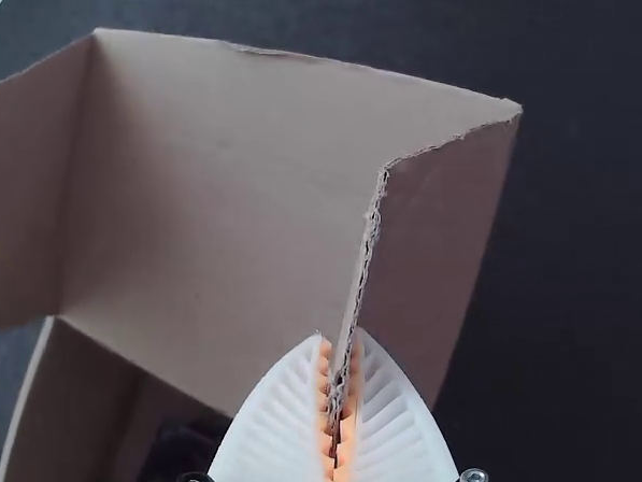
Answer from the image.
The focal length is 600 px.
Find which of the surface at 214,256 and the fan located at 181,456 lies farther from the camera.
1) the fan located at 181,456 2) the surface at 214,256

1

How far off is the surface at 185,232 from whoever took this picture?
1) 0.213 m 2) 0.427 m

1

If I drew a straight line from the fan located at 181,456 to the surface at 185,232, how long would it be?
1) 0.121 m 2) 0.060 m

1

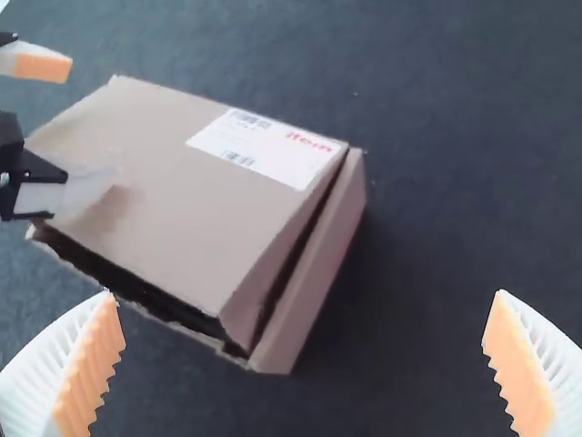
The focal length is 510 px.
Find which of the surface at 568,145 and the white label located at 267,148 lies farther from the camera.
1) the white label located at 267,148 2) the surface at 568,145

2

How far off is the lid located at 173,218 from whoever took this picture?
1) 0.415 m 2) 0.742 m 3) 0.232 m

3

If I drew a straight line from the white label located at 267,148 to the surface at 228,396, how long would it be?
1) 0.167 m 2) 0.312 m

1

